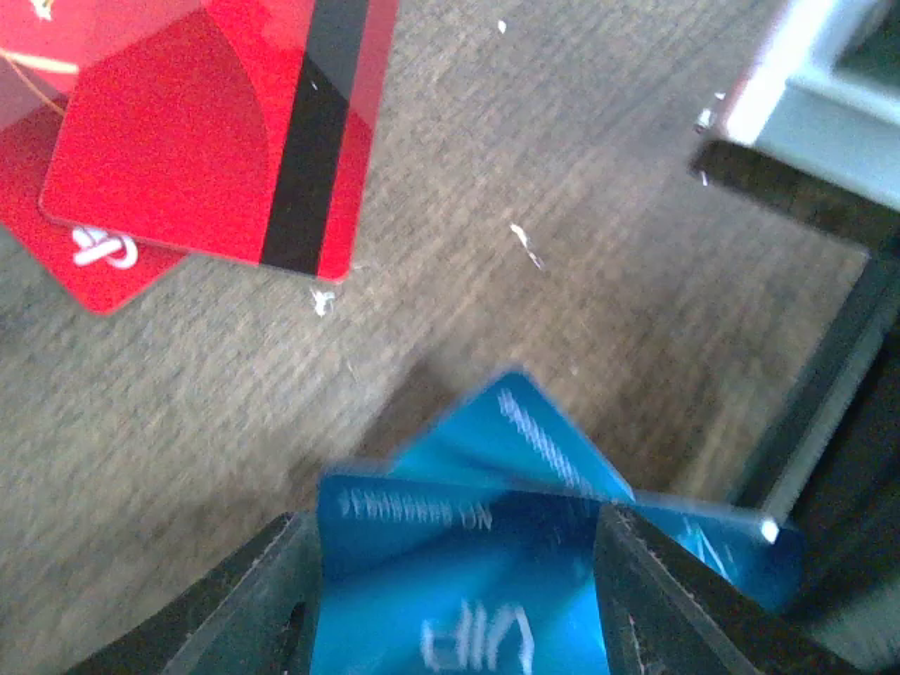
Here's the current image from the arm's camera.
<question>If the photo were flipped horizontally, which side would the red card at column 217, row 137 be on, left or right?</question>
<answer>right</answer>
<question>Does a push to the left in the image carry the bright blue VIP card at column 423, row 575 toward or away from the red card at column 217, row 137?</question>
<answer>toward</answer>
